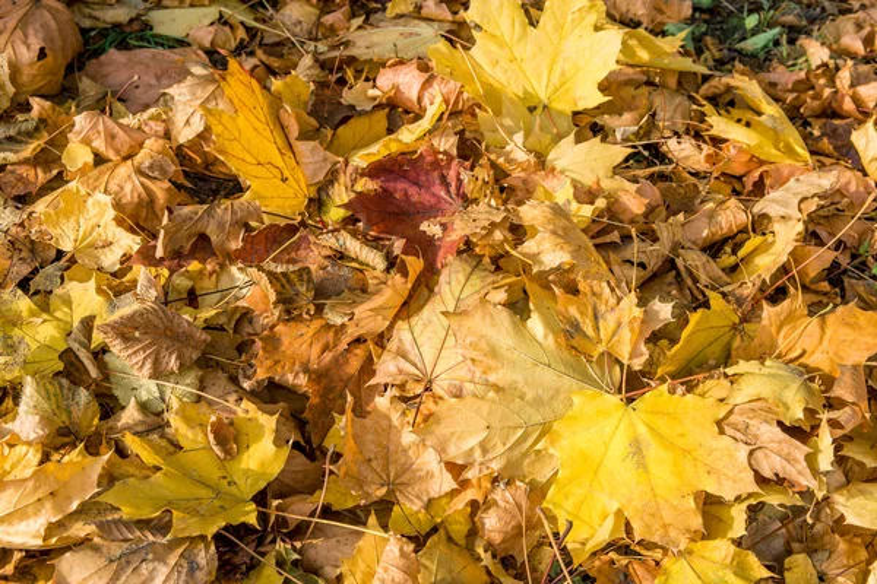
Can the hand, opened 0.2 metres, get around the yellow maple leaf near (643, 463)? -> Yes.
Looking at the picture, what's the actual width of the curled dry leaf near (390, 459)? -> 0.085 metres.
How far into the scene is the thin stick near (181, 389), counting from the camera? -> 0.830 metres.
